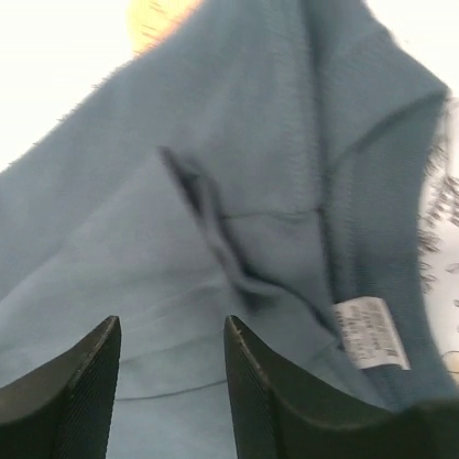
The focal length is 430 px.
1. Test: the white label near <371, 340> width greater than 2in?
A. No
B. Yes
A
